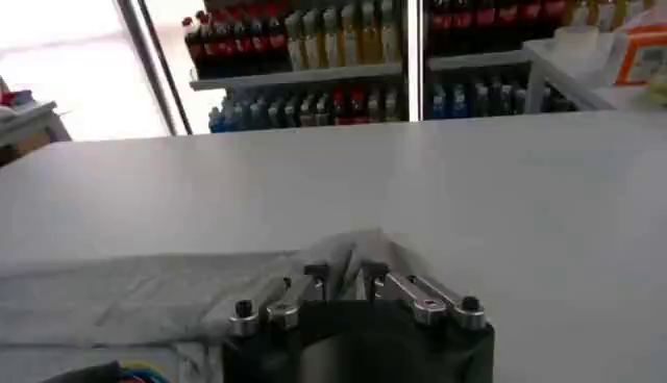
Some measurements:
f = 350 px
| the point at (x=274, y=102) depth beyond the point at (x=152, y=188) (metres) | 0.997 |
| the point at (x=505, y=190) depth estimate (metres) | 0.425 |
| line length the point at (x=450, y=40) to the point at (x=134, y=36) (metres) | 1.850 |
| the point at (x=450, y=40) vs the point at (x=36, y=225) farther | point at (x=450, y=40) |
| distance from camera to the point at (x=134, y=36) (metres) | 2.040 |
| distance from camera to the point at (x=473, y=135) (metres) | 0.559 |
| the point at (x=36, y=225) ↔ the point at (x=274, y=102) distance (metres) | 1.155 |
